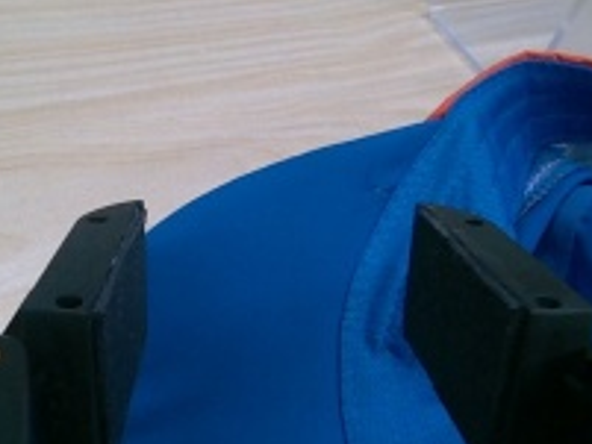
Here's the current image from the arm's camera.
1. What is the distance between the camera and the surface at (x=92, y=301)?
approximately 0.077m
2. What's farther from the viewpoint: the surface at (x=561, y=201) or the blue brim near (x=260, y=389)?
the surface at (x=561, y=201)
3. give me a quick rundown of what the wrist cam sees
A blue fabric item, which looks like a cap with a curved brim, fills much of the view and has a bit of orange edging at the upper right. It's on a pale wood-grain surface, with a clear, transparent-looking object partly in view at the top right. Two black gripper fingers sit at the lower left and lower right.
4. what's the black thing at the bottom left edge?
a gripper finger
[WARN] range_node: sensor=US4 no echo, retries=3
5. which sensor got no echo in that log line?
US4
